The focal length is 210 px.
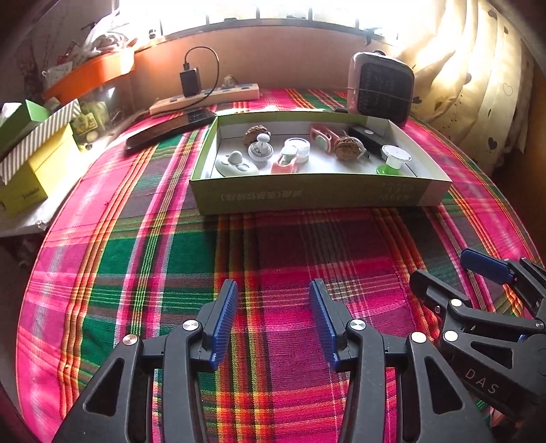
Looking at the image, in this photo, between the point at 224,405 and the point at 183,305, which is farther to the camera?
the point at 183,305

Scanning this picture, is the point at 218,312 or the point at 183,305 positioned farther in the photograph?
the point at 183,305

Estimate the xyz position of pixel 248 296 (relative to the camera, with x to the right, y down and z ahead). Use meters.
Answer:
(-0.015, 0.040, 0.125)

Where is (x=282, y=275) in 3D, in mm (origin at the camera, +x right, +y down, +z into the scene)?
(6, 28, 134)

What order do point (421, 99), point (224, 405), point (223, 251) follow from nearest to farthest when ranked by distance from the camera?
1. point (224, 405)
2. point (223, 251)
3. point (421, 99)

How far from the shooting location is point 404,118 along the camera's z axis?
272 mm

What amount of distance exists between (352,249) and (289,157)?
0.097 m

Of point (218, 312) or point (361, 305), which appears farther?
point (361, 305)

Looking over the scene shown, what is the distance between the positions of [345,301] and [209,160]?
17.1cm

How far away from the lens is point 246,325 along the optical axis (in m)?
0.113

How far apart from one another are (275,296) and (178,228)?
0.316 feet

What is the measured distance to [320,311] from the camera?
0.301 ft

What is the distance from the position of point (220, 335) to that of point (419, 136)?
0.447 m

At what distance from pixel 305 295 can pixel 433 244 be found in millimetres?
127

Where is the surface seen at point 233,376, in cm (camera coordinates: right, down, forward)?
(-2.2, 7.9, 9.4)

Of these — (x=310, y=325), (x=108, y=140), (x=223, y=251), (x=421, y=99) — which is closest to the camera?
(x=310, y=325)

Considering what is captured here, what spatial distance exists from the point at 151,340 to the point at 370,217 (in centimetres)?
17.4

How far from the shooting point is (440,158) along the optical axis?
25.3cm

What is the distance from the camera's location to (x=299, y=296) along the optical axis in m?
0.124

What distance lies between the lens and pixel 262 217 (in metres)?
0.164

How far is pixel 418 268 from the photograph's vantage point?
13.2 centimetres

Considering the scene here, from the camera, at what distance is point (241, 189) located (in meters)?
0.146

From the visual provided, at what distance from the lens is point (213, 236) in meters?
0.154
